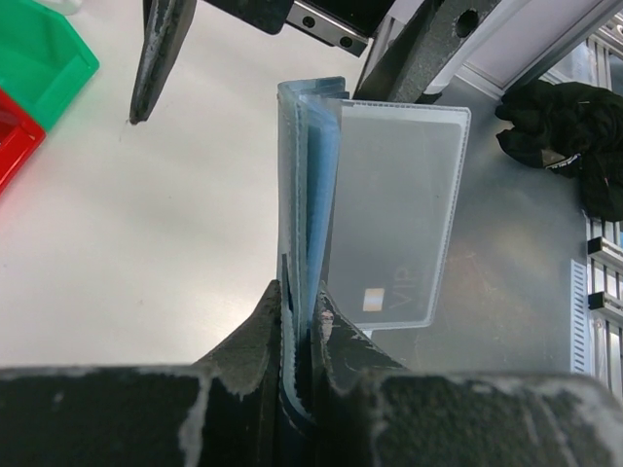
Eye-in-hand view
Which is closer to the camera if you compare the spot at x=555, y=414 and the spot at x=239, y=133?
the spot at x=555, y=414
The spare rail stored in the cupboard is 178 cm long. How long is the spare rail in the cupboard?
178 cm
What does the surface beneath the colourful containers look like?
Plain, smooth and white
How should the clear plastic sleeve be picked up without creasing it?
Grip it gently by an edge
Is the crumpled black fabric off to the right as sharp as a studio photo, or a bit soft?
A bit soft
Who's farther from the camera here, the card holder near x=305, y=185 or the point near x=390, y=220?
the point near x=390, y=220
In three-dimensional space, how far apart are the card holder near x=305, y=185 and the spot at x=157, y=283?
42.4 centimetres
